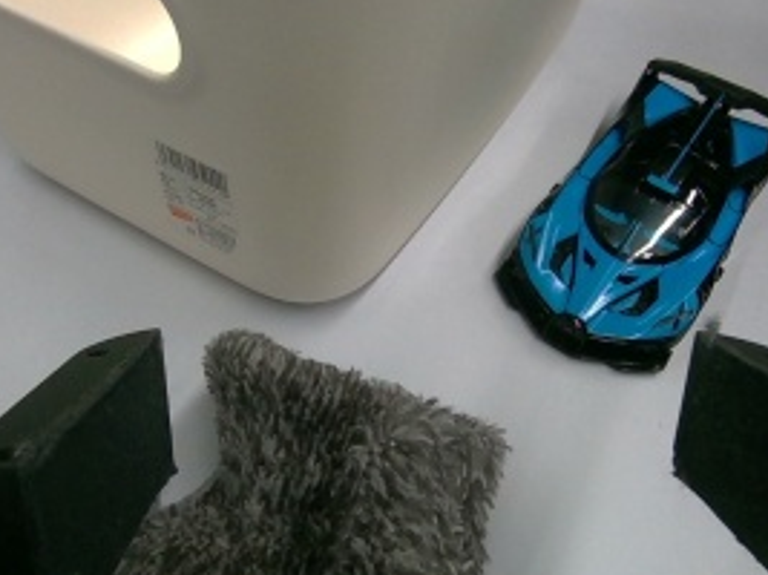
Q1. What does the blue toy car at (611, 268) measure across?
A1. 0.063 m

